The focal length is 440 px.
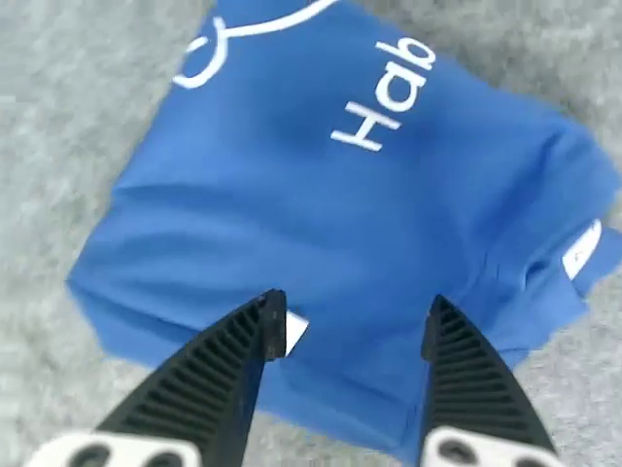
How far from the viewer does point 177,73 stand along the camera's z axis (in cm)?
16.8

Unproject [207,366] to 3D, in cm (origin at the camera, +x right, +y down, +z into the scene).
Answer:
(-2.2, 3.0, 9.9)

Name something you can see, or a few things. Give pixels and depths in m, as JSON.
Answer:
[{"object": "folded blue shirt", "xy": [321, 194], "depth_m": 0.170}]

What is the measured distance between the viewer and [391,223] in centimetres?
17.1

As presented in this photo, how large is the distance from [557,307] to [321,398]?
0.324 feet

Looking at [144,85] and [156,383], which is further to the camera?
[144,85]

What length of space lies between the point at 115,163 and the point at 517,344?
176 mm

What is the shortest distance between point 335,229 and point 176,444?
11.0 centimetres

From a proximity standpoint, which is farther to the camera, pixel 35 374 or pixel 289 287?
pixel 35 374

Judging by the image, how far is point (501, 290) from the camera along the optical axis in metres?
0.168

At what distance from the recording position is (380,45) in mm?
154

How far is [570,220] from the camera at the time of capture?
0.160 metres

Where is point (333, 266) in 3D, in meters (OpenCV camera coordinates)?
(0.011, 0.015, 0.173)

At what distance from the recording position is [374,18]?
15.5cm

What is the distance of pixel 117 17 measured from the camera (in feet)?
0.537

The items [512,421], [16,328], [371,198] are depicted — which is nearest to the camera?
[512,421]

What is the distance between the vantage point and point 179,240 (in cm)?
17.2

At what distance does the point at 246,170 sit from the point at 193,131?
24 millimetres
